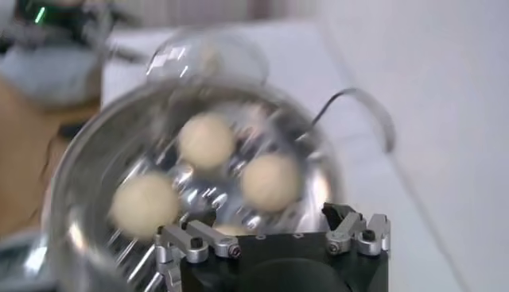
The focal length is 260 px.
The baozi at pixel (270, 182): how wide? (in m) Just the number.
0.070
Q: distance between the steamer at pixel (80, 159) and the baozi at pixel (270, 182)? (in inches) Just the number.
8.5
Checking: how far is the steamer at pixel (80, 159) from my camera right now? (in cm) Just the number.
29.0
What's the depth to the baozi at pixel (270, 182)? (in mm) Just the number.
303
